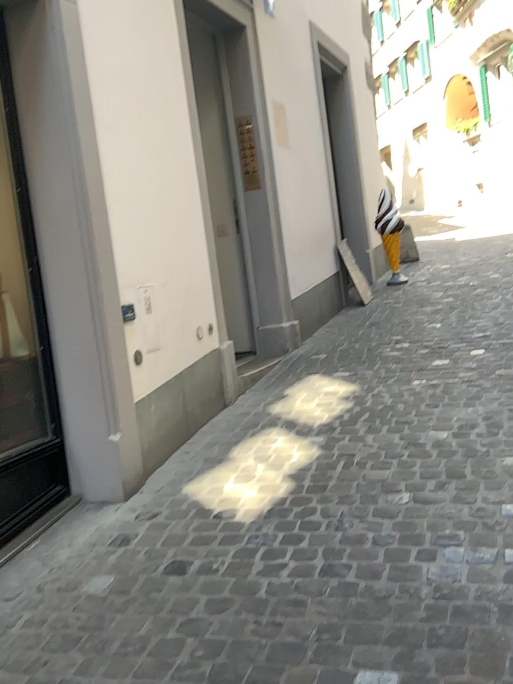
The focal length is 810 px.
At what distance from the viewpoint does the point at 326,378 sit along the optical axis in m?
4.85

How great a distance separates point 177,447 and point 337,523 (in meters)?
1.29

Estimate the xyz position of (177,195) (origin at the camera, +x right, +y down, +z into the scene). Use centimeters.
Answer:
(-40, -75, 415)

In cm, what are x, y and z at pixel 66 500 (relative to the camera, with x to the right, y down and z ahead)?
(-79, 65, 345)

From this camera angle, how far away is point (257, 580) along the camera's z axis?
8.49 feet

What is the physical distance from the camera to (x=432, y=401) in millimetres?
4096

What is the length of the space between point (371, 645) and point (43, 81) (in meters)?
2.48

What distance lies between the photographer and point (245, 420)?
4.23m

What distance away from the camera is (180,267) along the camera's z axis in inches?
165

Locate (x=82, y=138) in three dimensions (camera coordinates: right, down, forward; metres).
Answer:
(-0.72, -0.84, 3.34)

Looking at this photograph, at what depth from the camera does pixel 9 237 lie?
3.56 m

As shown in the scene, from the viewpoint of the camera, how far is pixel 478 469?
3150 mm

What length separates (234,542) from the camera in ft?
9.41

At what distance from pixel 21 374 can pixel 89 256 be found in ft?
1.83

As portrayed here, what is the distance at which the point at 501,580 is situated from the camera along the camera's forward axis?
2363 mm

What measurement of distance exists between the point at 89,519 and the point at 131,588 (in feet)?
2.11
